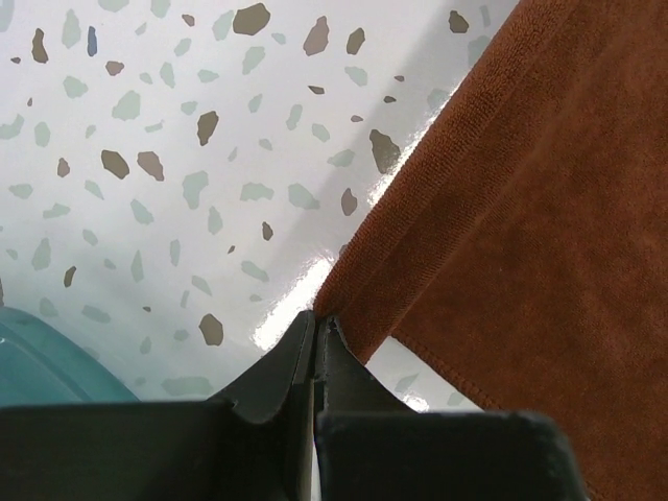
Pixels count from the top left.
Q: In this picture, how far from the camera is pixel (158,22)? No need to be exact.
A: About 225 mm.
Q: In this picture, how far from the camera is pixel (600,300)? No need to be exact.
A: About 202 mm.
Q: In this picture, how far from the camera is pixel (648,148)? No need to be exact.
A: About 190 mm.
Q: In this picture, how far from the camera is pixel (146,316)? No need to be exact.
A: About 241 mm.
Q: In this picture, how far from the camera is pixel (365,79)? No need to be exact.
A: About 212 mm.
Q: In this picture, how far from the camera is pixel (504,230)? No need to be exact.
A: About 202 mm.
